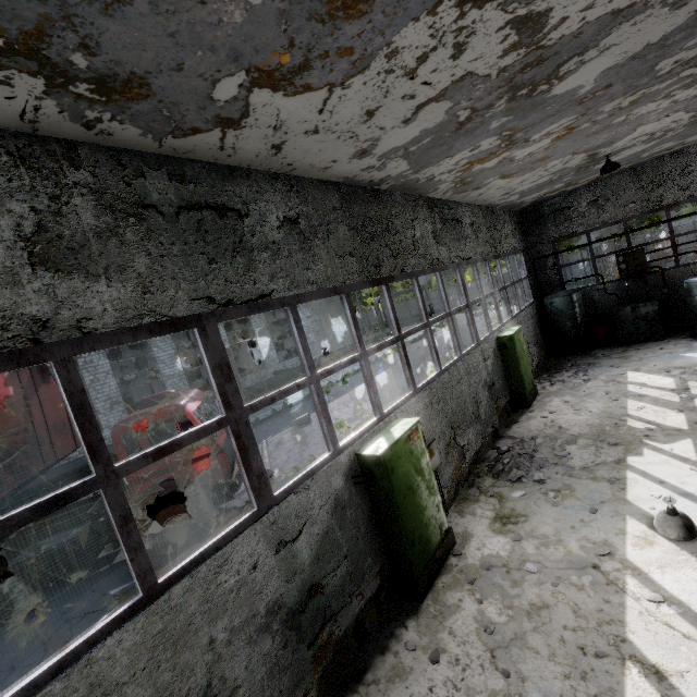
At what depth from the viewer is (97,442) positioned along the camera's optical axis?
3090 millimetres

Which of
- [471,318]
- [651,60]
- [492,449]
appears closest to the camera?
[651,60]

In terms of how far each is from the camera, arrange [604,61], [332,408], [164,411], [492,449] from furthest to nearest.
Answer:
[332,408]
[492,449]
[164,411]
[604,61]

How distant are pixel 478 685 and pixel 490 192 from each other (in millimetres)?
11343

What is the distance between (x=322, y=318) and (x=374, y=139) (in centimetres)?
3465

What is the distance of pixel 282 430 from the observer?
1683cm

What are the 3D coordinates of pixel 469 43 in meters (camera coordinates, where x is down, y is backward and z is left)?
(-3.11, -3.55, -1.24)

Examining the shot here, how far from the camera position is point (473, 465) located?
28.3 ft

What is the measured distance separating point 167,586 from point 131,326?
8.27 ft

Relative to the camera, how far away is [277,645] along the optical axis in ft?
13.2

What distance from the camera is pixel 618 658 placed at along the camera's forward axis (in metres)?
3.98

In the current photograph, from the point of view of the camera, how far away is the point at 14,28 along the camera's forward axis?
216 centimetres

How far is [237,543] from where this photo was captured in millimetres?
3865

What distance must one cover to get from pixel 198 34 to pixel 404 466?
560 centimetres

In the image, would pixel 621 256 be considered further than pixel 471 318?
Yes

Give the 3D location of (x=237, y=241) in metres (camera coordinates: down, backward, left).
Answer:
(-1.37, -4.46, 1.42)

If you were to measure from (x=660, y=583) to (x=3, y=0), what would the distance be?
845 centimetres

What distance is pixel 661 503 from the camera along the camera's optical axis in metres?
5.96

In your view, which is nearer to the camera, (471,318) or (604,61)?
(604,61)

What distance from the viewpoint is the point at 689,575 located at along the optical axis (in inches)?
183

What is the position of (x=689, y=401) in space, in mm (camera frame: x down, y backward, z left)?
(1349, -8898, -8718)

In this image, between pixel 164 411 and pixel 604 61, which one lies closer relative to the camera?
pixel 604 61

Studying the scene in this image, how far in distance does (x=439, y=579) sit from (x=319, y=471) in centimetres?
294
